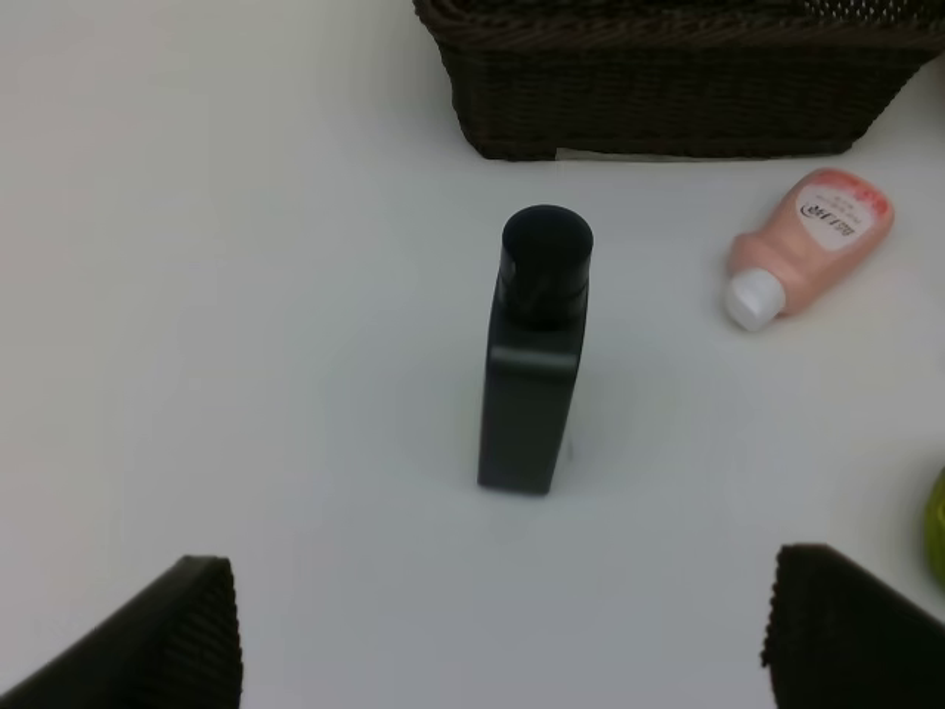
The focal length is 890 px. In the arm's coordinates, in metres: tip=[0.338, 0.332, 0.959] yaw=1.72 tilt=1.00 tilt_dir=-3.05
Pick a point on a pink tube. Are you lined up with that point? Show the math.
Pink tube: at (805, 244)
Spot straight below the gripper: below the picture
Error right in the picture ≈ 0.186 m
Error up in the picture ≈ 0.262 m
Picture right, in the arm's axes = (cos(yaw), sin(yaw)) = (cos(1.72), sin(1.72)) = (-0.149, 0.989)
Picture up, in the arm's axes = (-sin(yaw), cos(yaw)) = (-0.989, -0.149)
Move = error right × picture right + error up × picture up = 0.186 × (-0.149, 0.989) + 0.262 × (-0.989, -0.149) = (-0.287, 0.145) m
Goal = tip + move = (0.338, 0.332) + (-0.287, 0.145) = (0.051, 0.477) m
Length of the move = √((-0.287)² + 0.145²) = 0.322 m
Lined up (within 0.02 m)? 0.322 ≥ 0.02, so no
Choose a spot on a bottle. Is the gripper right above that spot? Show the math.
Bottle: at (535, 371)
Spot straight below the gripper: below the picture
Error right in the picture ≈ 0.031 m
Error up in the picture ≈ 0.131 m
Picture right, in the arm's axes = (cos(yaw), sin(yaw)) = (cos(1.72), sin(1.72)) = (-0.149, 0.989)
Picture up, in the arm's axes = (-sin(yaw), cos(yaw)) = (-0.989, -0.149)
Move = error right × picture right + error up × picture up = 0.031 × (-0.149, 0.989) + 0.131 × (-0.989, -0.149) = (-0.134, 0.011) m
Goal = tip + move = (0.338, 0.332) + (-0.134, 0.011) = (0.204, 0.343) m
Length of the move = √((-0.134)² + 0.011²) = 0.134 m
Lined up (within 0.02 m)? 0.134 ≥ 0.02, so no
